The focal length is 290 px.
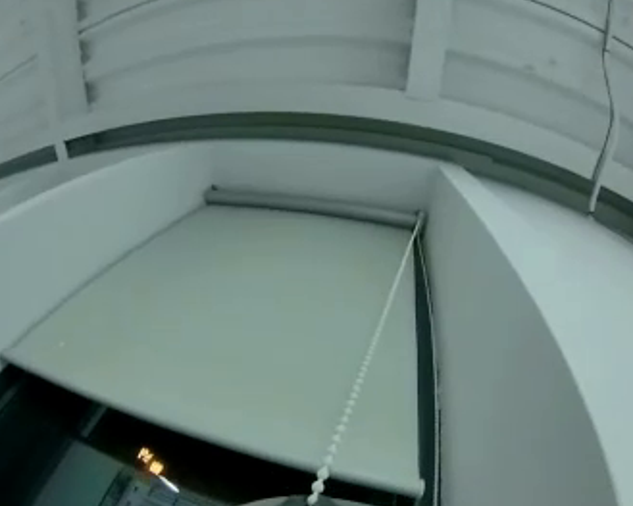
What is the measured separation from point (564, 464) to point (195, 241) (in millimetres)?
822

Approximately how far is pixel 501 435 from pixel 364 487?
0.160 meters

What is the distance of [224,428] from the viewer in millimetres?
296

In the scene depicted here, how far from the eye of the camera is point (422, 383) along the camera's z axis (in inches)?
15.48

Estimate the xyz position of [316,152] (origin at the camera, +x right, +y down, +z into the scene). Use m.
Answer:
(0.001, -0.332, 0.993)

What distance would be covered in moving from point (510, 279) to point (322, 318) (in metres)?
0.316

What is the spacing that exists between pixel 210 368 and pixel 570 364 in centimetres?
41.4

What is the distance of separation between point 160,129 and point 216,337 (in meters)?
1.335

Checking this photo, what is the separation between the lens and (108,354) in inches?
15.28

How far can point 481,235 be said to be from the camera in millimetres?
393

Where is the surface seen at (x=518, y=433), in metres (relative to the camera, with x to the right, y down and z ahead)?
(0.163, 0.129, 0.171)

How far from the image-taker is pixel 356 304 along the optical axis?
55.1 centimetres

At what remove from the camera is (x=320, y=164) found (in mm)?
998

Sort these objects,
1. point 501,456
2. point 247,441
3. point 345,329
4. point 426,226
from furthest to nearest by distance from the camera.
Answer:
1. point 426,226
2. point 345,329
3. point 247,441
4. point 501,456

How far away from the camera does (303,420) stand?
317mm

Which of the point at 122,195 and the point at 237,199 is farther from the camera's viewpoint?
the point at 237,199

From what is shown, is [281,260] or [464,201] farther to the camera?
[281,260]

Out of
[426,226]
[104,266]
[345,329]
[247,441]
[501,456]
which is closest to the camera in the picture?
[501,456]

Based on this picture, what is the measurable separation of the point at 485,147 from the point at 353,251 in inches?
31.08

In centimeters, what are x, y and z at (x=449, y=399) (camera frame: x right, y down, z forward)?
(18.6, 18.9, 34.2)

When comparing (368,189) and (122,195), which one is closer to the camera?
(122,195)

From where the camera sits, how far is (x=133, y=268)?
25.04 inches

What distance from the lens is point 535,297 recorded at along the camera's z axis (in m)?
0.222
